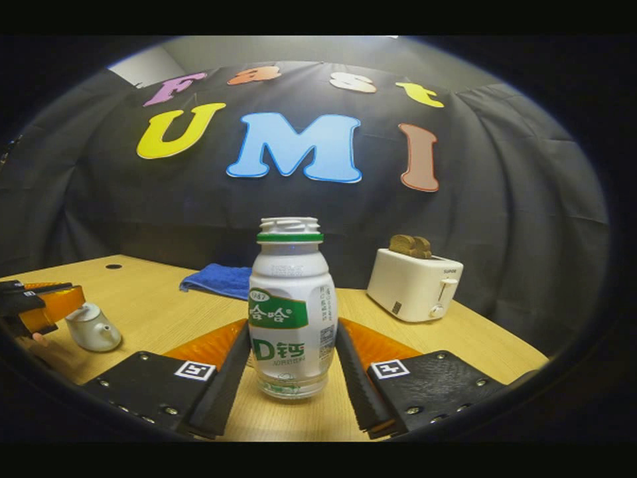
> What's the 3D distance the green label at (290,312) to the white toaster at (415,285)? No need to be exact.
approximately 13 inches
> Find the depth of the surface at (117,337). No need to be exact.
approximately 6 inches
> Report the depth value at the green label at (290,312). No need to be exact.
approximately 4 inches
> Say the depth of the white toaster at (415,285). No need to be exact.
approximately 14 inches
> Is the surface at (212,249) farther from the camera than the surface at (430,376)? Answer yes or no.
yes
> If I'm looking through this camera, how far away is the surface at (151,229)? No need to be exact.
approximately 21 inches
> How far back from the lens is the surface at (348,148)? No need to be exact.
approximately 22 inches
> Range to the surface at (131,241)? No need to be exact.
approximately 21 inches
